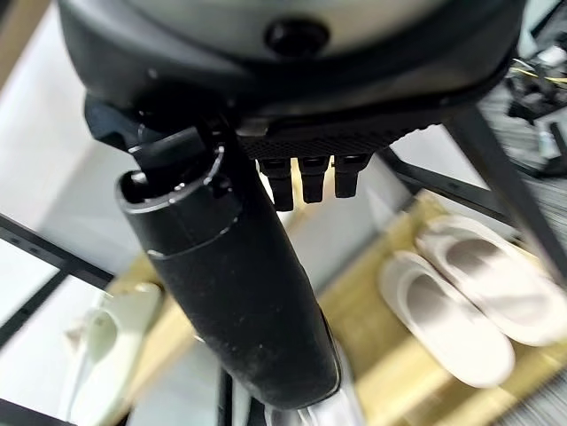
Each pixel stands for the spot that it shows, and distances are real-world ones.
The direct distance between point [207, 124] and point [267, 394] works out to 8 cm.
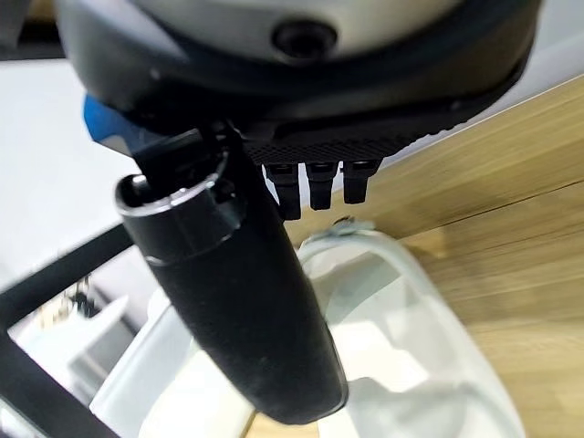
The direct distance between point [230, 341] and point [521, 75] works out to 9 cm.
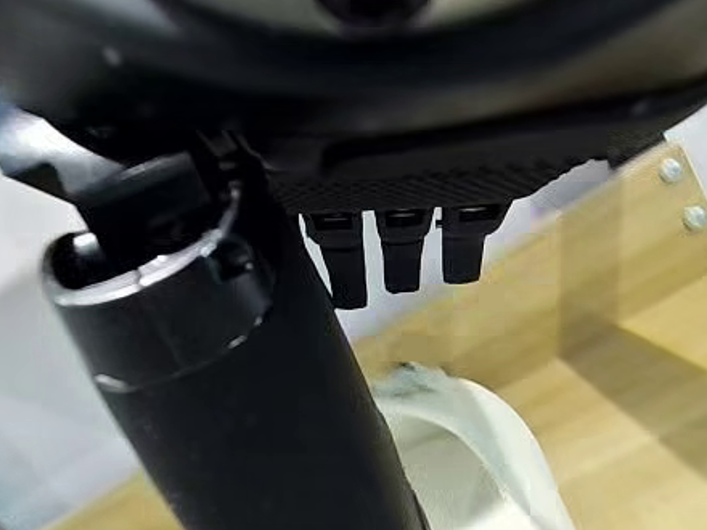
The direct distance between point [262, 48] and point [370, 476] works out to 5 cm.
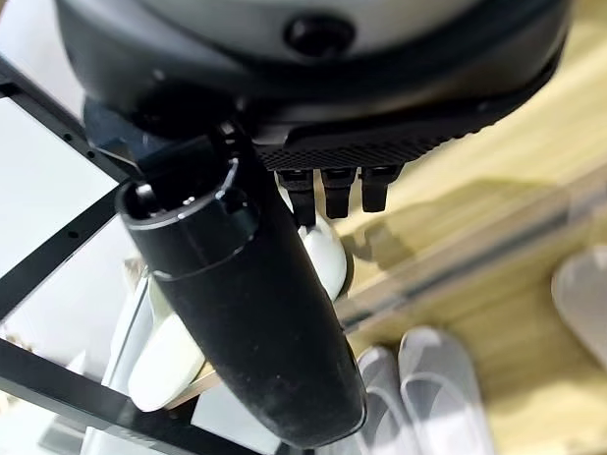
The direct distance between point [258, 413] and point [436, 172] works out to 19 cm.
